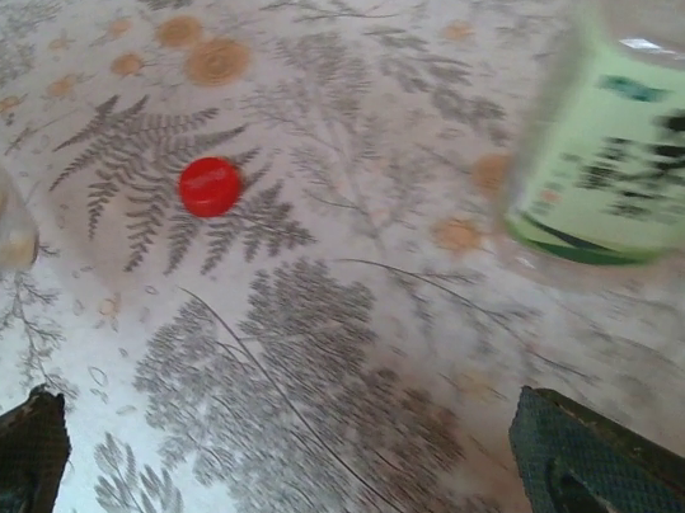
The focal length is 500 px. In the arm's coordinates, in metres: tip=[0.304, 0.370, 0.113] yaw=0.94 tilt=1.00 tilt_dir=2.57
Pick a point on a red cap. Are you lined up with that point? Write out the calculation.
Red cap: pixel (209, 180)
Going straight down, the gripper lands at: (317, 477)
Error right in the image ≈ -0.046 m
Error up in the image ≈ 0.130 m
Image right, in the arm's axes = (cos(yaw), sin(yaw)) = (cos(0.94), sin(0.94)) = (0.590, 0.808)
Image up, in the arm's axes = (-sin(yaw), cos(yaw)) = (-0.808, 0.590)
Move = error right × image right + error up × image up = -0.046 × (0.590, 0.808) + 0.130 × (-0.808, 0.590) = (-0.132, 0.040) m
New position = tip + move = (0.304, 0.370) + (-0.132, 0.040) = (0.172, 0.410) m
Distance to move = √((-0.132)² + 0.040²) = 0.138 m
Lined up (within 0.02 m)? 0.138 ≥ 0.02, so no
